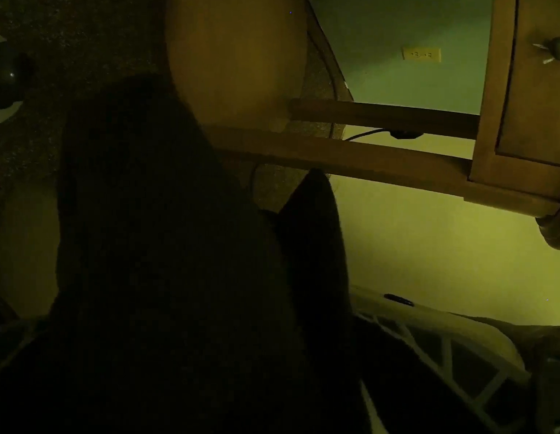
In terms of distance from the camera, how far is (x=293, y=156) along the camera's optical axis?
1.596ft

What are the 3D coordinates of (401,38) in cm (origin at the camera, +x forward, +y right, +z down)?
(104.0, 36.7, -52.3)

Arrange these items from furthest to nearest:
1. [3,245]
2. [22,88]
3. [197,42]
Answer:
[197,42] → [3,245] → [22,88]

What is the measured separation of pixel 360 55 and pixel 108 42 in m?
0.907

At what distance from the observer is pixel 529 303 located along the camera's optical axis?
42.24 inches

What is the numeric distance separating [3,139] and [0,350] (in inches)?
18.23

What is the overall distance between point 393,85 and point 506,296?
79.8cm

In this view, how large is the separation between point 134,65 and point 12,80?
1.028 feet

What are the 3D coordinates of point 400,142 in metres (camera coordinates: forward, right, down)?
(1.349, 0.449, -0.275)

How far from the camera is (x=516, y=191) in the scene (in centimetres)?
37.5

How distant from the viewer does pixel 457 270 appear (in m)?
1.179

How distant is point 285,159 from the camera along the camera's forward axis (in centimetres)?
49.5

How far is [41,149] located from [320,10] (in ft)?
2.943

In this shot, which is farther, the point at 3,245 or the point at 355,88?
the point at 355,88

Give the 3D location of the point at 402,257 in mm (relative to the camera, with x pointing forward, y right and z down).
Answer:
(1248, 422, 137)

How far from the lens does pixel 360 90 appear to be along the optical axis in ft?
4.588

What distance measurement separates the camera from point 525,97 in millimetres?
298

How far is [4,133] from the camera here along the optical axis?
39.3 cm

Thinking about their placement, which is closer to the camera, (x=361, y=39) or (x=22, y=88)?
(x=22, y=88)

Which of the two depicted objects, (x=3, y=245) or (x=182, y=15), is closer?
(x=3, y=245)

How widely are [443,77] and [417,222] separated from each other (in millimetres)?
482

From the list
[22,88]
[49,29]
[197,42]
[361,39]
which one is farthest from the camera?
[361,39]

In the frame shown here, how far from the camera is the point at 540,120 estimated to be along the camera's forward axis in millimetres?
303
